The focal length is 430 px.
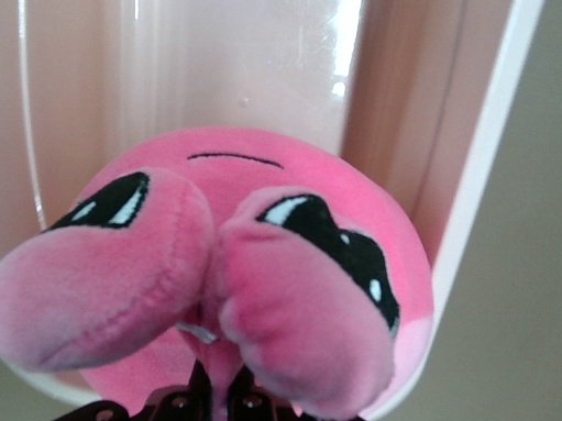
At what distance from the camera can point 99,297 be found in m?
0.090

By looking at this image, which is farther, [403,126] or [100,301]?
[403,126]

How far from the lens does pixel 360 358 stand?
9.1 centimetres

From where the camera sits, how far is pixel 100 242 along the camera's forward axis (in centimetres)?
9.8

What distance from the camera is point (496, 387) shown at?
1.318 ft

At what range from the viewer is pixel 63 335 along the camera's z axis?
0.087 meters

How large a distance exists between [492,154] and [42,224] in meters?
0.258

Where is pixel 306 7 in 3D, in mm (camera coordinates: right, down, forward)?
(17, -138, 291)

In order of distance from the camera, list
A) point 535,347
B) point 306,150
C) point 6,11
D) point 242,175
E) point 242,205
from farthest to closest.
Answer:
1. point 535,347
2. point 6,11
3. point 306,150
4. point 242,175
5. point 242,205

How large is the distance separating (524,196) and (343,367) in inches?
11.96

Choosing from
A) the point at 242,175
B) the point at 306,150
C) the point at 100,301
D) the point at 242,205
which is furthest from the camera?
the point at 306,150

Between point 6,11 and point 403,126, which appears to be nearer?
point 6,11

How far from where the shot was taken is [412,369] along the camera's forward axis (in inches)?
7.07

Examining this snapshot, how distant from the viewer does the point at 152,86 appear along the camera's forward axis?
0.309 m

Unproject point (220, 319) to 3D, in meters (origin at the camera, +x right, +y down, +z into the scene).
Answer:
(-0.014, 0.026, 0.099)

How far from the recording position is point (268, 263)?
9.9 centimetres

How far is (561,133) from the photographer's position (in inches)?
12.54

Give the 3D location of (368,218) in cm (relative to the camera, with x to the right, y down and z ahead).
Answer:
(3.2, 0.3, 15.8)

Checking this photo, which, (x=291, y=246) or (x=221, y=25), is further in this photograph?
(x=221, y=25)

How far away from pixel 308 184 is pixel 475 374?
33.9 cm

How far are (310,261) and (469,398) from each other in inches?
15.31

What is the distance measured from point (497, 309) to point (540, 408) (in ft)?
0.411

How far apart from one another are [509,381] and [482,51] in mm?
326
